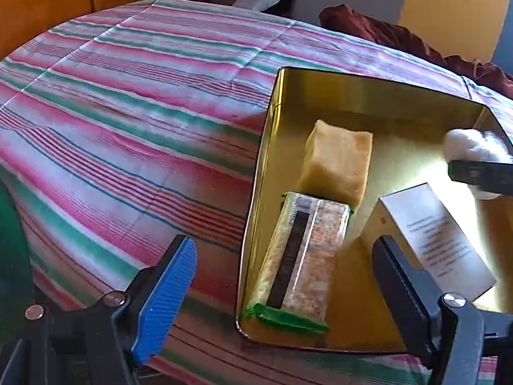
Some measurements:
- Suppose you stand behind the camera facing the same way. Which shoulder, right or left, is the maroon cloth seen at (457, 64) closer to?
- right
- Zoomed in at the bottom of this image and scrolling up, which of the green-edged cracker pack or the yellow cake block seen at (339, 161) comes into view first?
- the green-edged cracker pack
